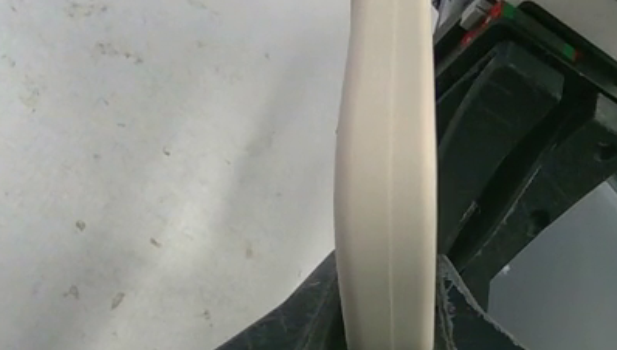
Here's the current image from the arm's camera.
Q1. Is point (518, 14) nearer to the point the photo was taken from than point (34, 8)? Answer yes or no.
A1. yes

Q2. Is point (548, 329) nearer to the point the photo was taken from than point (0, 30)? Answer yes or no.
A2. no

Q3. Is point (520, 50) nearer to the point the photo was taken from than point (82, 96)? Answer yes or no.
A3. yes

